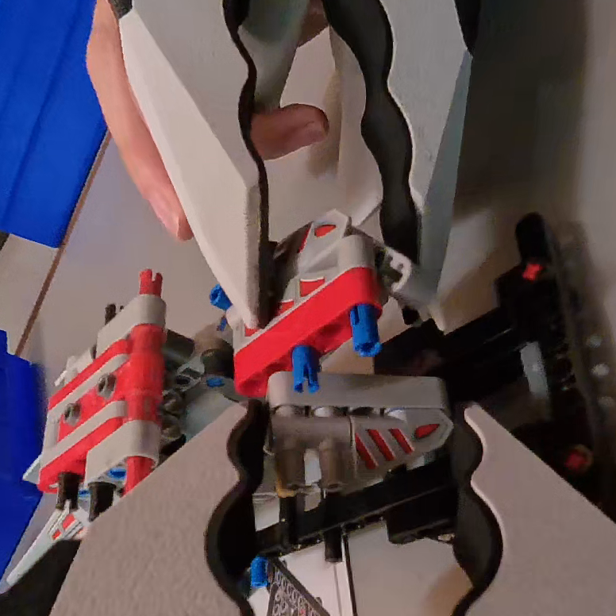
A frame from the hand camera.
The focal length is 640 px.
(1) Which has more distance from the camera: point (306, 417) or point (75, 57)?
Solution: point (75, 57)
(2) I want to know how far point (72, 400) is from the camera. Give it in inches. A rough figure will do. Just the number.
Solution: 6
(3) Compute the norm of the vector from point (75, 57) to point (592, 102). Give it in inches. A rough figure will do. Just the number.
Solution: 20
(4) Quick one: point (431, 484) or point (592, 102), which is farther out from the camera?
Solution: point (592, 102)
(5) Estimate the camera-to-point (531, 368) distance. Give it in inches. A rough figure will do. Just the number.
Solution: 6
